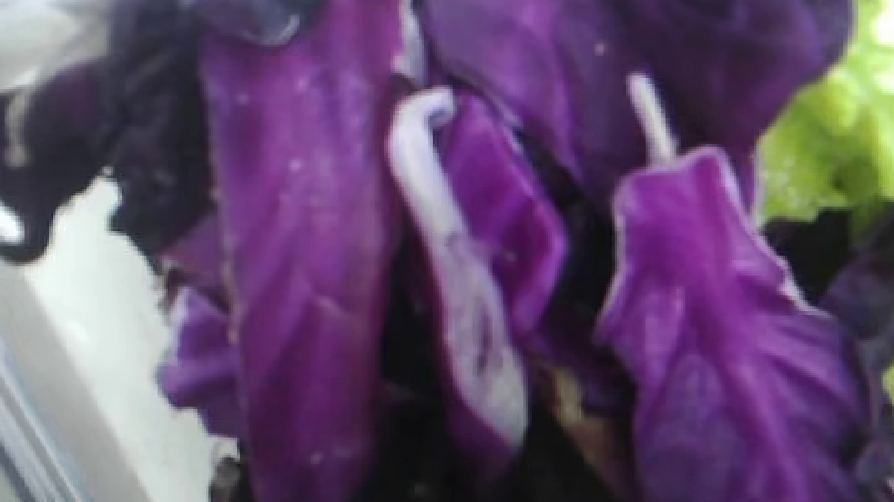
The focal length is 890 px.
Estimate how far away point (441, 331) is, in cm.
10.0
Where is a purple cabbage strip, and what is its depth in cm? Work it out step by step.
Position in the image: (301, 110)
Edge pixels: (230, 268), (390, 269)
Span in the image = sqrt((390 - 230)^2 + (269 - 268)^2) = 160 px
Real span: about 1.7 cm
Depth = focal length * real span / span in the image = 890 * 1.7 / 160 = 9.5 cm
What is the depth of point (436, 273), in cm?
9.7
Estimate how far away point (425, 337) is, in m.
0.104
